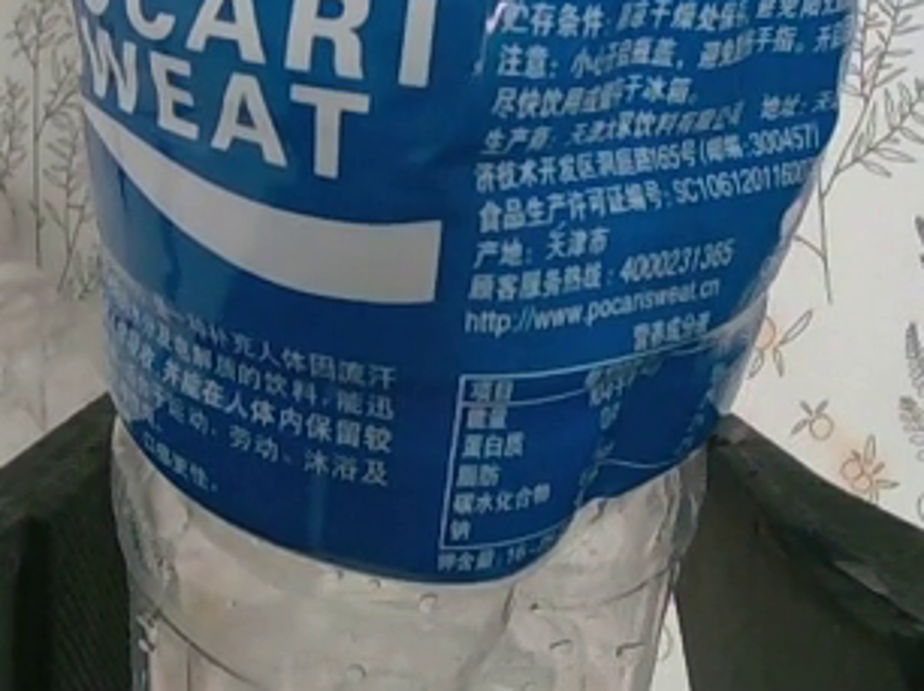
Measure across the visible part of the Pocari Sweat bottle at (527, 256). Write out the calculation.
Physical span ≈ 5.3 cm
Endpoints: (107, 256), (780, 256)
Span in pixels = 780 - 107 = 673 px
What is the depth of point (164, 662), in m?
0.111
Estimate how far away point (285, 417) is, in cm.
8.5
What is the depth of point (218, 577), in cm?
9.8
